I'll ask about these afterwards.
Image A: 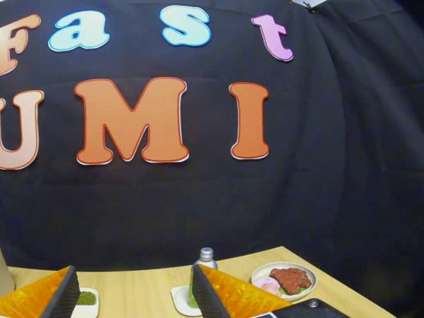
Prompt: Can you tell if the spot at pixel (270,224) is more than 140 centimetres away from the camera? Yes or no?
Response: no

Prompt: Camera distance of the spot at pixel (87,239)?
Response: 66.1 centimetres

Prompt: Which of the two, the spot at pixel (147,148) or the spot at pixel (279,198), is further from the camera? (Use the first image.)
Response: the spot at pixel (279,198)

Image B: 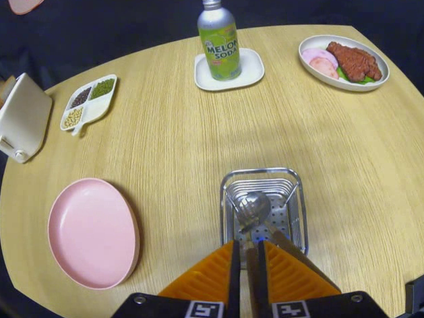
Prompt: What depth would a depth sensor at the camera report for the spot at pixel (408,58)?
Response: 52.6 centimetres

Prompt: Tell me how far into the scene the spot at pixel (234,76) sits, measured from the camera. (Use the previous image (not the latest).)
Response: 79.2 centimetres

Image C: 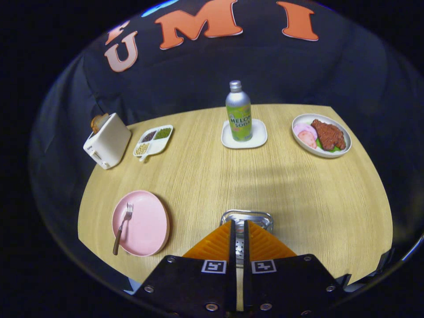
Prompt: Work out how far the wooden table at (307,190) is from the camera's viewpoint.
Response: 27.0 centimetres

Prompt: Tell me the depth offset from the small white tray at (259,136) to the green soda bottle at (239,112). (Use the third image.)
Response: -8.8 centimetres

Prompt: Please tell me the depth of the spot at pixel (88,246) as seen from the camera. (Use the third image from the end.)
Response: 66.3 centimetres

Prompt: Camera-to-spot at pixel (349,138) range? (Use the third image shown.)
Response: 27.8 centimetres

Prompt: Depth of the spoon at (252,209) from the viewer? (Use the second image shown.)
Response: 26.3 centimetres

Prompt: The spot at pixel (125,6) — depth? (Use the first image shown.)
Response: 65.6 centimetres

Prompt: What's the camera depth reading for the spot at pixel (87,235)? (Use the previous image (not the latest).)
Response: 31.2 centimetres

